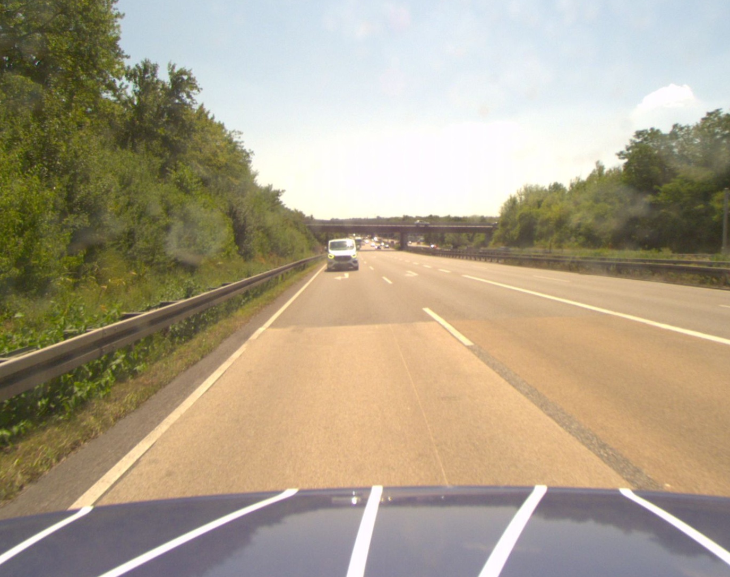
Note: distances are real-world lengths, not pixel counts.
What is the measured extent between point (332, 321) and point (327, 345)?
96.8 inches

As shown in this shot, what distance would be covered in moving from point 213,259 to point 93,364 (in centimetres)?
1864

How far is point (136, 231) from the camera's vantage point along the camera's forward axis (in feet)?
48.8

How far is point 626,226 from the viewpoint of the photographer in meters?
58.4

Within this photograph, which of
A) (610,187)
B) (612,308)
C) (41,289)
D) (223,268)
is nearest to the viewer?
(41,289)

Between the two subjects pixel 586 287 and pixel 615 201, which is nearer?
pixel 586 287

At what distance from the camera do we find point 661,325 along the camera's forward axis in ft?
30.3

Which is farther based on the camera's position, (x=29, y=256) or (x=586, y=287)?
(x=586, y=287)

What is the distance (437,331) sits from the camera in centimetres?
909

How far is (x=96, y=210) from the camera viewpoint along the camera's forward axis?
1239cm

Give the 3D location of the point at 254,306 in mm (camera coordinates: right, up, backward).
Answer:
(-3007, -439, -13349)

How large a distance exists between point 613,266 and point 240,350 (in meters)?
21.4

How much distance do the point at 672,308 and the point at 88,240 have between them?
48.8 feet

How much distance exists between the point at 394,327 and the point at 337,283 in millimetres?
11614

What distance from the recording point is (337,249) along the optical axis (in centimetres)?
3026

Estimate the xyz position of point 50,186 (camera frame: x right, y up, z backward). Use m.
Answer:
(-7.29, 2.40, -11.25)

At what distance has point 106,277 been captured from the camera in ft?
41.3

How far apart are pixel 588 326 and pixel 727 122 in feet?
180

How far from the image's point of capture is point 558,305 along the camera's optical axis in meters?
12.2

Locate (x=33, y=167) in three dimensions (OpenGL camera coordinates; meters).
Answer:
(-7.78, 2.87, -11.36)

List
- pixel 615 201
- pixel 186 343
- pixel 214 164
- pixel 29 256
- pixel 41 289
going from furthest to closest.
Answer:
pixel 615 201 > pixel 214 164 > pixel 41 289 > pixel 29 256 > pixel 186 343

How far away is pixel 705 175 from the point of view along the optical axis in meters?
48.9
